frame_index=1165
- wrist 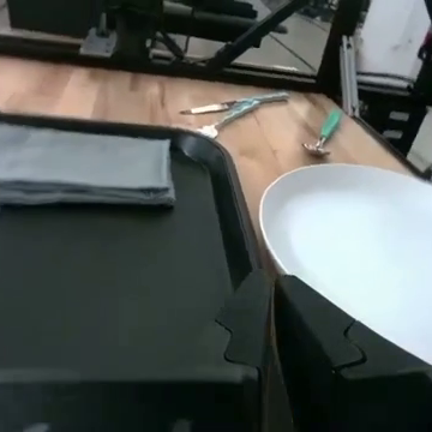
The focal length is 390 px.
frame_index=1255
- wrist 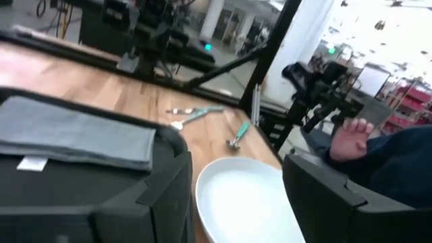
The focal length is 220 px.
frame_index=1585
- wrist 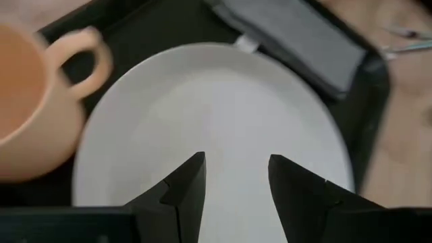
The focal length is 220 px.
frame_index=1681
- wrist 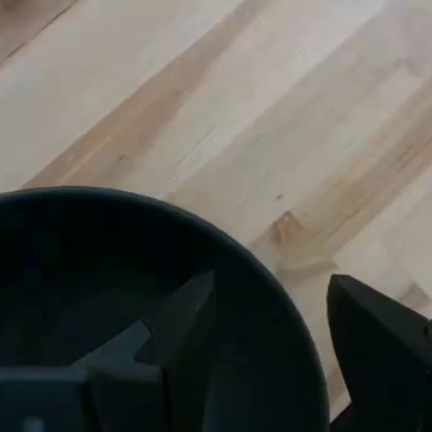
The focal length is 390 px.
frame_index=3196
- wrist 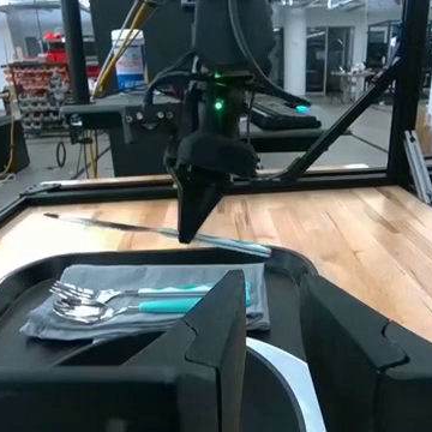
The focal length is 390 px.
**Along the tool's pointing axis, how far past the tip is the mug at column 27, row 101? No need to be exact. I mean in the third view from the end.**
9 cm ahead.

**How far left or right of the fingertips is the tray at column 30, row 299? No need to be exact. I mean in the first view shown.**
I'd say 13 cm left.

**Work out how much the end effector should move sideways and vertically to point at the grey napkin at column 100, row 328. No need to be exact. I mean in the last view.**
Shift it 14 cm left and 16 cm down.

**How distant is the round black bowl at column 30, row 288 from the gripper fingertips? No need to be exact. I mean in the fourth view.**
roughly 11 cm

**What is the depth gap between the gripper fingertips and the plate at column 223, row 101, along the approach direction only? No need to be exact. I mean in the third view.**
The plate at column 223, row 101 is 15 cm ahead.

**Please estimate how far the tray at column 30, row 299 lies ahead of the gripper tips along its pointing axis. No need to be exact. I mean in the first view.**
Close to 9 cm.

